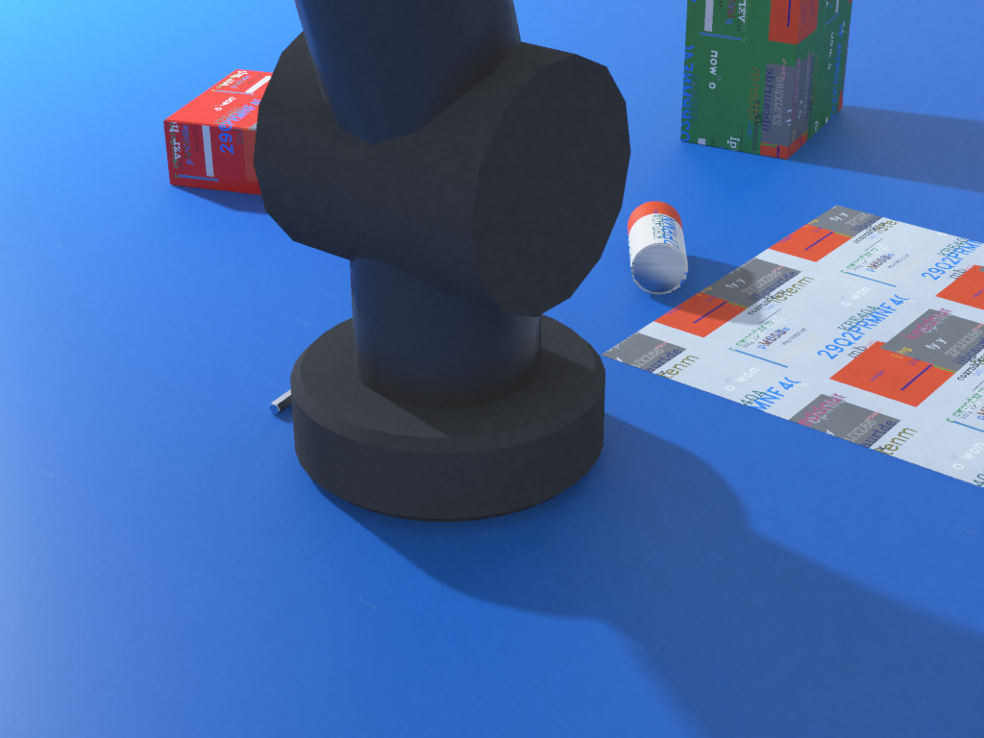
What's the distance from my viewpoint to the battery at (656, 248), in cm?
75.3 centimetres
What's the distance from my viewpoint to the spot at pixel (501, 383), in cm?
60.3 centimetres
What's the distance from my viewpoint to the spot at pixel (807, 433), in cm?
65.2 centimetres
What's the distance from my viewpoint to the spot at pixel (822, 23), in cm?
91.3 centimetres
